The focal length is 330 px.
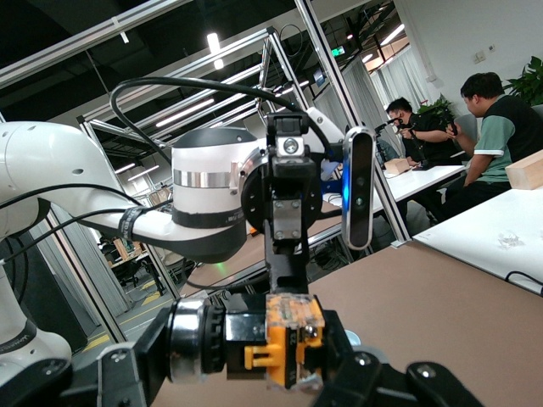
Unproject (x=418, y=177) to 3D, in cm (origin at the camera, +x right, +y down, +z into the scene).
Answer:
(106.8, -20.1, 241.0)

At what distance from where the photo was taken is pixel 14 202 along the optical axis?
16.17 inches

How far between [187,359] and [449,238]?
122.1 centimetres

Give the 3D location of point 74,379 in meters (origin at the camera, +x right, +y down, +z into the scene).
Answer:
(-0.065, 0.057, 0.106)

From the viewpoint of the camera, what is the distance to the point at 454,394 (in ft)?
0.30

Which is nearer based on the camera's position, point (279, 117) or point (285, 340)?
point (285, 340)

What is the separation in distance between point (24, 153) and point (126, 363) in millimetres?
404

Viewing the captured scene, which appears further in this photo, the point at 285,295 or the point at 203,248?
the point at 203,248

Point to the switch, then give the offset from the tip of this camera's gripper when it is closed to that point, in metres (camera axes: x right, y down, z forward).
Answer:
(285,341), offset (0.015, -0.009, -0.043)

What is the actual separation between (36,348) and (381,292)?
0.88 meters

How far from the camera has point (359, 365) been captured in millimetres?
108

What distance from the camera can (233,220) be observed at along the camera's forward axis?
1.235ft

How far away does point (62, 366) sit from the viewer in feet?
0.35

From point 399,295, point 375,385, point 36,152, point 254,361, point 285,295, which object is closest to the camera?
point 375,385

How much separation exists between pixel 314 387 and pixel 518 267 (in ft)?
1.96

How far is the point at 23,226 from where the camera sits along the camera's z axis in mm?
491

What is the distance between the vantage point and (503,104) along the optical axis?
1998 mm

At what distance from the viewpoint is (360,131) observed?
10.47 inches
